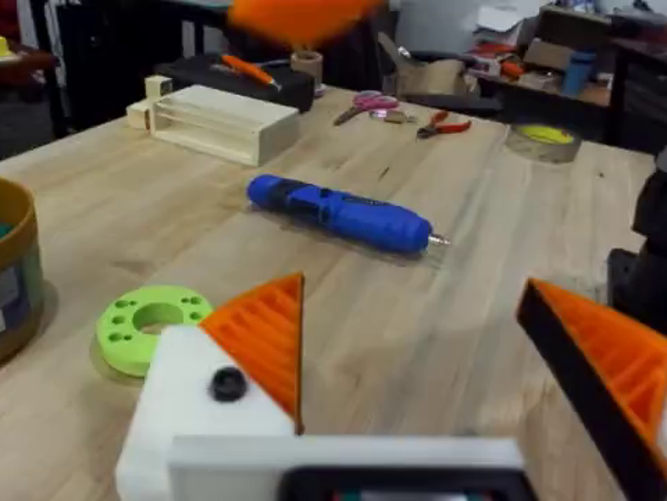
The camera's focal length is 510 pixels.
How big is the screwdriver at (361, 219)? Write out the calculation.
Actual span ≈ 22.5 cm
Edge pixels: (248, 191), (448, 242)
Span in pixels = √((448 - 248)² + (242 - 191)²) = 206 px
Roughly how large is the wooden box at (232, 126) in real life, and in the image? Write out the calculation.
Actual span ≈ 21.5 cm
Edge pixels: (150, 107), (293, 141)
Span in pixels = √((293 - 150)² + (141 - 107)²) = 147 px
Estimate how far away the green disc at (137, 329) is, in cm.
41.3
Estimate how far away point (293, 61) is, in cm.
91.6
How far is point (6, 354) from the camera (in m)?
0.36
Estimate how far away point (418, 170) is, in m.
0.71
